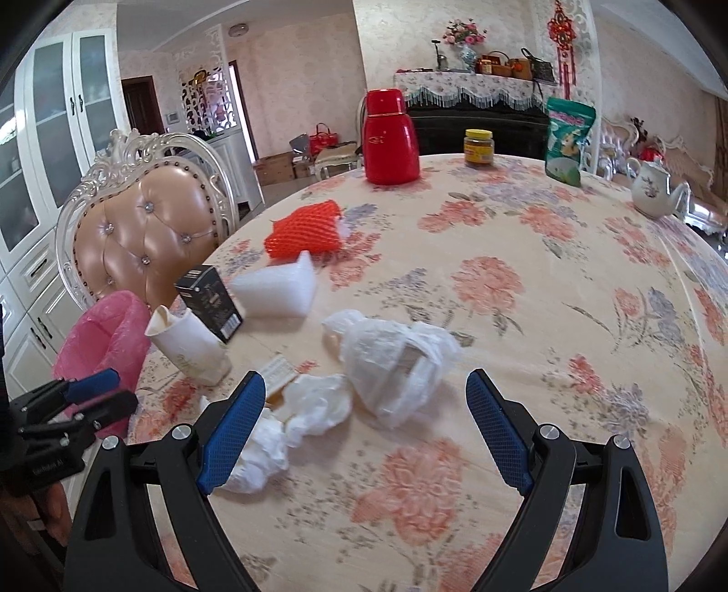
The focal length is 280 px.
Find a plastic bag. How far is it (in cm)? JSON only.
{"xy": [395, 364], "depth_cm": 18.4}
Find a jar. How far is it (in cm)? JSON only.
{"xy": [478, 146], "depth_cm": 63.9}
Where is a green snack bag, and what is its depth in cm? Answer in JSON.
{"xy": [572, 120], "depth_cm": 47.1}
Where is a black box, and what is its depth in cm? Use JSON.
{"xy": [200, 286], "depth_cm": 25.0}
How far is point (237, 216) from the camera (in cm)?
61.1
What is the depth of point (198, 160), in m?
0.529
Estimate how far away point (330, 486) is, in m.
0.170
